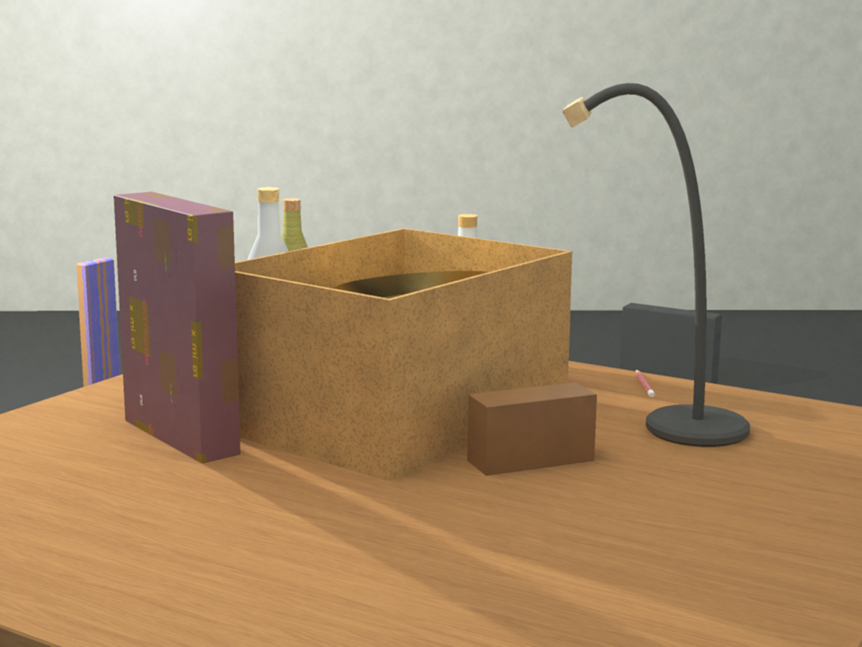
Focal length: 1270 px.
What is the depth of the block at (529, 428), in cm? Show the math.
Physical span ≈ 16.0 cm
Endpoints: (468, 436), (595, 421)
Apparent span = √((595 − 468)² + (436 − 421)²) = 128 px
Distance = focal length × physical span / apparent span = 1270 × 16.0 / 128 = 158.8 cm
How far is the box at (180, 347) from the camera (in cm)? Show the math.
Physical span ≈ 32.0 cm
Endpoints: (173, 197), (185, 454)
Apparent span = √((185 − 173)² + (454 − 197)²) = 257 px
Distance = focal length × physical span / apparent span = 1270 × 32.0 / 257 = 158.1 cm
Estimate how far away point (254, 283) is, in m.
1.579
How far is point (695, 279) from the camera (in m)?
1.639
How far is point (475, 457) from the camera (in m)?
1.543
